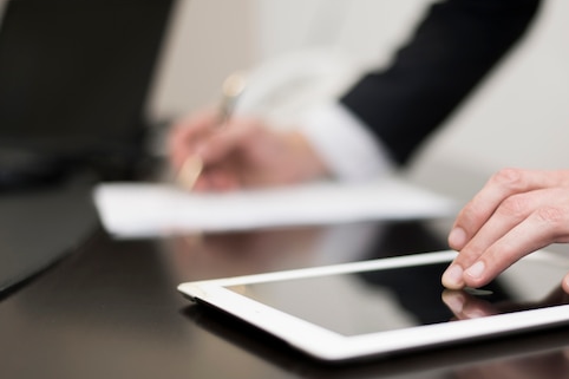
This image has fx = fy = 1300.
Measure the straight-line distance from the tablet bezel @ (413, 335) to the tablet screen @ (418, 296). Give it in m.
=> About 0.072m
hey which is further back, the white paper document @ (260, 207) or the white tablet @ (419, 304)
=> The white paper document
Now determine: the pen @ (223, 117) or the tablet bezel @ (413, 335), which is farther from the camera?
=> The pen
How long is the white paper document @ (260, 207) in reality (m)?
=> About 0.305m
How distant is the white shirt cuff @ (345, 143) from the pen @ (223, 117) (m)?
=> About 0.124m
